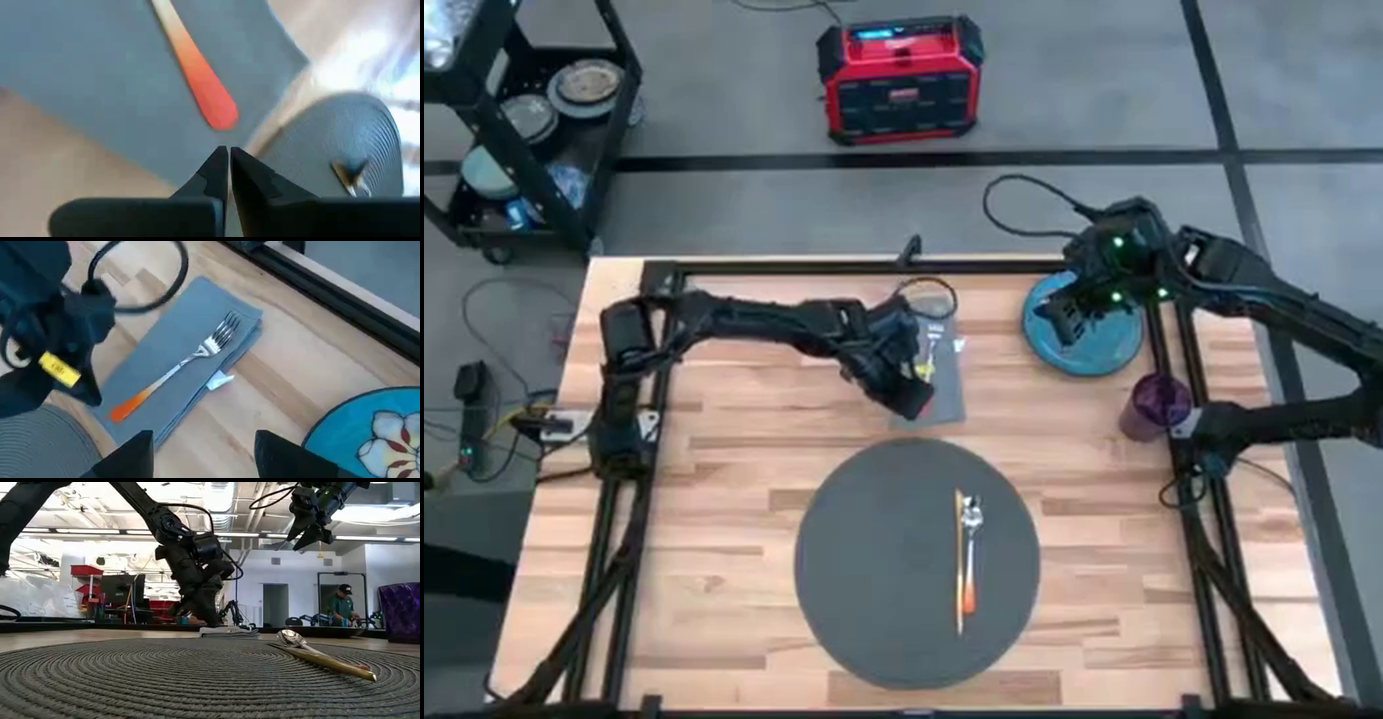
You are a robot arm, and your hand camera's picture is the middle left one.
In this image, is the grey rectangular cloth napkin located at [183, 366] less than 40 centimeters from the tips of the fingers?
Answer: yes
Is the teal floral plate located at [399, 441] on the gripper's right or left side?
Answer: right
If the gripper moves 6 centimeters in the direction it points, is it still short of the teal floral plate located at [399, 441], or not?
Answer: yes
